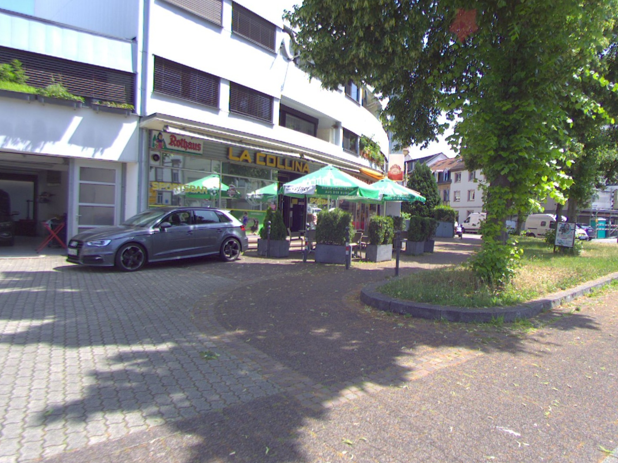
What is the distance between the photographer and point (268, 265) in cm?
1091

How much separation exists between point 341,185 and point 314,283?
4.71m

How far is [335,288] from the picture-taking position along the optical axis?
8.00 metres

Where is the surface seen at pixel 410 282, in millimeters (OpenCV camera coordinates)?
(1752, 841, 7298)

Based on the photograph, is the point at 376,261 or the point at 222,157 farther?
the point at 222,157

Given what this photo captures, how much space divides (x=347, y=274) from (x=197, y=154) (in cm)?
712

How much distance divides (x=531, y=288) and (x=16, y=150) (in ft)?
41.5

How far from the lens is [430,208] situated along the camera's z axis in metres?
33.7

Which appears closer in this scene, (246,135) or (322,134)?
(246,135)

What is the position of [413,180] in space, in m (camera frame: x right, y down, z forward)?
(8.78, -4.09, 35.29)

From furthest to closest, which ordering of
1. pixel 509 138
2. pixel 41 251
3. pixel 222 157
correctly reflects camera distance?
1. pixel 222 157
2. pixel 41 251
3. pixel 509 138

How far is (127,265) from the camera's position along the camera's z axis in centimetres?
972

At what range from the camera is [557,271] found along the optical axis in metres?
9.35

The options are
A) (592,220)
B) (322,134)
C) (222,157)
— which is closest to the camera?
(222,157)

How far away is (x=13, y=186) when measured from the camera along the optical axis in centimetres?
1990

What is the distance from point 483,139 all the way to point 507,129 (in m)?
0.49

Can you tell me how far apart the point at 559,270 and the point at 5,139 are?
13792 mm

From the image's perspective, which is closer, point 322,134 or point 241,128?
point 241,128

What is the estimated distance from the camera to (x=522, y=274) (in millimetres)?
7314

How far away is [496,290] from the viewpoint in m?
6.73

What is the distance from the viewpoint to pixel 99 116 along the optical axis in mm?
12267

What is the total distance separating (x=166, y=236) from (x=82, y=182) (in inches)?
164

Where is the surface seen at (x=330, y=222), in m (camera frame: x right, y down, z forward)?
(0.61, -0.24, 11.74)
